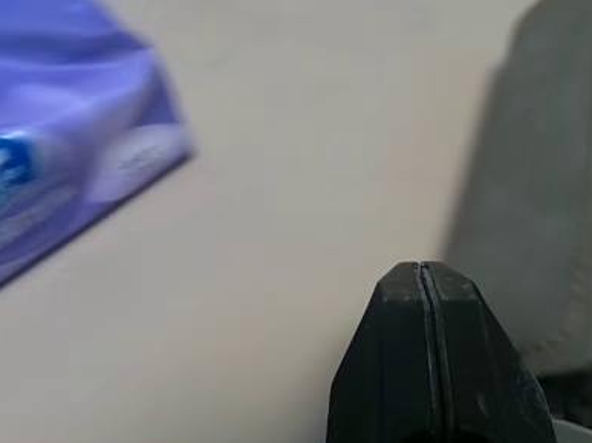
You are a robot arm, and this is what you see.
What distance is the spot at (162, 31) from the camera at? 0.273 m
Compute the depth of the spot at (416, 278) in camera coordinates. 0.100 m
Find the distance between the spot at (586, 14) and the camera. 0.150 m
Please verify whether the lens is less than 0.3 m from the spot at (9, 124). Yes
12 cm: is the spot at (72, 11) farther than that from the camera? Yes
